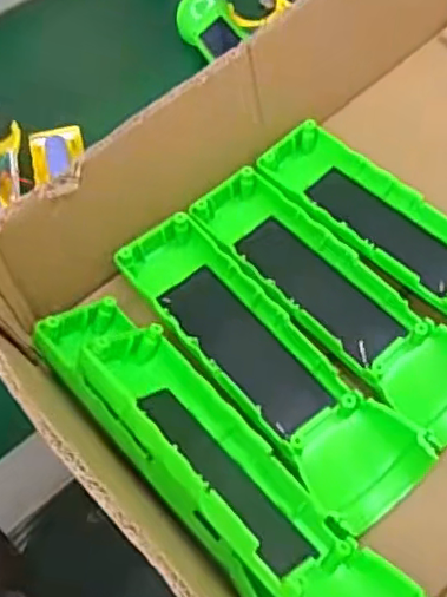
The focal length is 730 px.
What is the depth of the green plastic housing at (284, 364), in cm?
32.5
